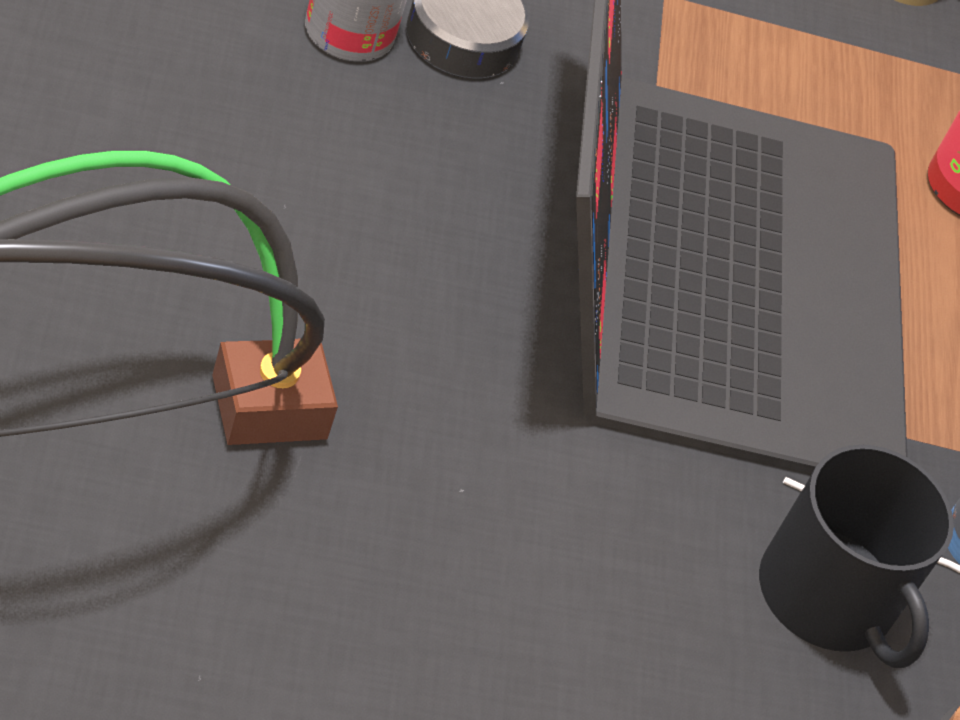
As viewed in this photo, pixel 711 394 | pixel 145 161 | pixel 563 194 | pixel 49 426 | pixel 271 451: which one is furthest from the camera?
pixel 563 194

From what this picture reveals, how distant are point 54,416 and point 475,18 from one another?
458mm

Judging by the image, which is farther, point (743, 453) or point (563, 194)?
point (563, 194)

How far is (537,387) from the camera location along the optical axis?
1.466 metres

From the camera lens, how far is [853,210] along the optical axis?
1.626m

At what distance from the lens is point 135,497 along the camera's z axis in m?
1.337

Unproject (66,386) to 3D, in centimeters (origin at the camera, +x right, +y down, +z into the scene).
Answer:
(-25.1, 1.6, 137.5)

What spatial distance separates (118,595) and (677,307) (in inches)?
17.47

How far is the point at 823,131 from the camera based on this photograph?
1.671 metres

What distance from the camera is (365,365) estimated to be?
4.731ft

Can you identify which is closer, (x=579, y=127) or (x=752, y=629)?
(x=752, y=629)

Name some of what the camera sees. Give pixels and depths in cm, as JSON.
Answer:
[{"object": "can", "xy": [468, 34], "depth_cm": 160.9}]

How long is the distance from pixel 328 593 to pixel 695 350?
0.323 m

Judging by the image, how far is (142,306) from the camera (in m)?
1.428

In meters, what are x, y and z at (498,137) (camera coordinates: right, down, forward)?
(0.013, -0.157, 1.602)

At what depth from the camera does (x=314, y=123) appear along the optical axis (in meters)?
1.566

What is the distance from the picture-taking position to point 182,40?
158.5 centimetres

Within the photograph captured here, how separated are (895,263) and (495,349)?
316 mm
